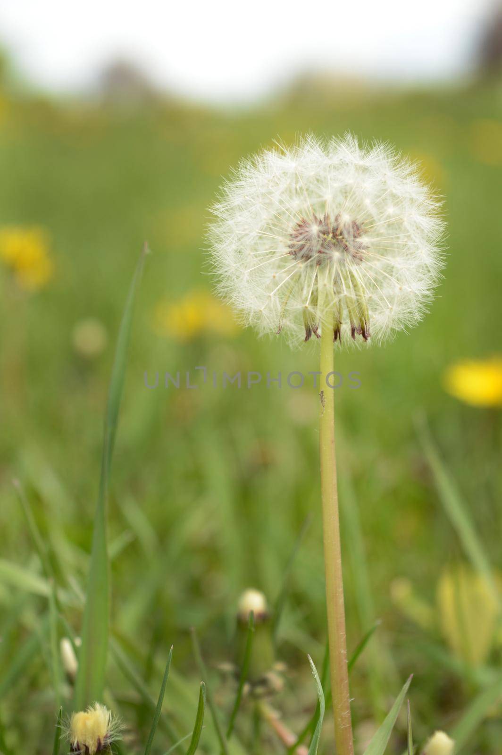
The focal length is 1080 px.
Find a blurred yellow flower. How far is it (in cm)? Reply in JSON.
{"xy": [193, 316], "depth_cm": 48.9}
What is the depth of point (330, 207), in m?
0.210
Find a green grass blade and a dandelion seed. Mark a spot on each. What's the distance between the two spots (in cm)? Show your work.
Green grass blade: pixel (97, 554), depth ≈ 20.3 cm
Dandelion seed: pixel (327, 241), depth ≈ 20.0 cm
Difference in the image plane ≈ 7.2 cm
Depth difference = 20.3 − 20.0 = 0.3 cm
Total distance = √(difference in the image plane² + depth difference²) = √(7.2² + 0.3²) = 7.2 cm
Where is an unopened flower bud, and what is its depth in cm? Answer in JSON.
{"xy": [258, 636], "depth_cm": 23.6}
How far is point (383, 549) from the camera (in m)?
0.343
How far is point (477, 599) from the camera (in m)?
0.282
